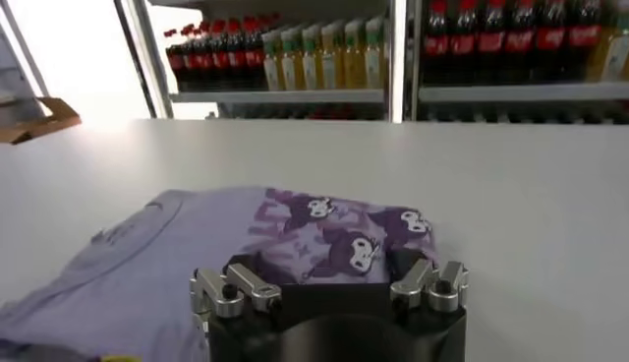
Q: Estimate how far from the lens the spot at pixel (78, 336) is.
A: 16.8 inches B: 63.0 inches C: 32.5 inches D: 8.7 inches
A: D: 8.7 inches
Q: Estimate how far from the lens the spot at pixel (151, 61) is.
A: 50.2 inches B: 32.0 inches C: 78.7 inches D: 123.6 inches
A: A: 50.2 inches
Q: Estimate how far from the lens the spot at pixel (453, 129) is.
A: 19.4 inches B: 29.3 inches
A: A: 19.4 inches
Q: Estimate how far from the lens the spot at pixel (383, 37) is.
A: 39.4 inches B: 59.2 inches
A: A: 39.4 inches
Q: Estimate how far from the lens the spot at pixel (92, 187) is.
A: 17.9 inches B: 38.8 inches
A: A: 17.9 inches
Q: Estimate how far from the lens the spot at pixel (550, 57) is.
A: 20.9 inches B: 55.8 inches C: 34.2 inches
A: C: 34.2 inches
